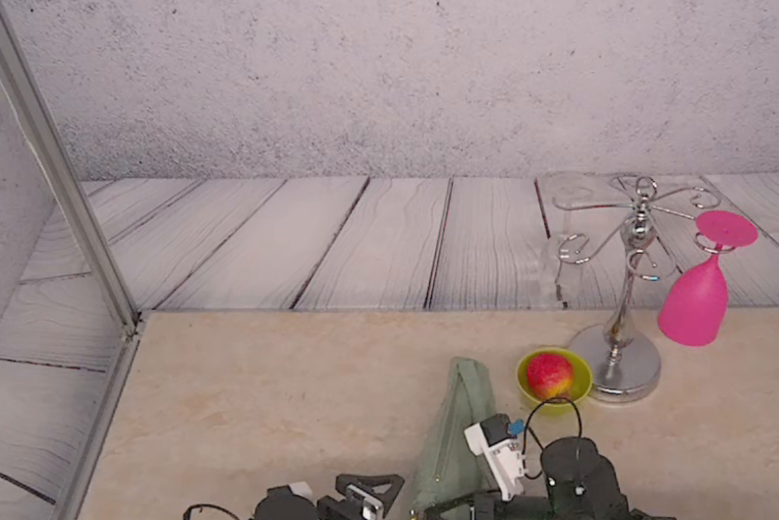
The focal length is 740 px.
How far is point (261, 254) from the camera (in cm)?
118.5
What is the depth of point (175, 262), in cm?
119.9
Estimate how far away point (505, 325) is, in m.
1.226
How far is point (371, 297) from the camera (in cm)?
125.5
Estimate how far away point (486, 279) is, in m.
1.226
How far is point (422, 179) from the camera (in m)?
1.082
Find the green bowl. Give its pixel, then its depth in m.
(554, 381), 1.068 m
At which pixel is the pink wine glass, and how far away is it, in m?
(692, 311), 0.992 m
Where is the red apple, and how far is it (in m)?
(551, 377), 1.065 m
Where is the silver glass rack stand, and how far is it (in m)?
(620, 363), 1.148 m
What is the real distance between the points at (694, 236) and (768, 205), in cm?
29.4
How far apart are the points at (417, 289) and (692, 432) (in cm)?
48.7
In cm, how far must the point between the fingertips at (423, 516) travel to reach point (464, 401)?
18.0
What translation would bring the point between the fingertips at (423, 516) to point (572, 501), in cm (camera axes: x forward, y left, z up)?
-12.8, -14.4, 4.0
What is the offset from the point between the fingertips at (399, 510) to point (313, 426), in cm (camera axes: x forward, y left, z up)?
25.5, 14.0, 7.6
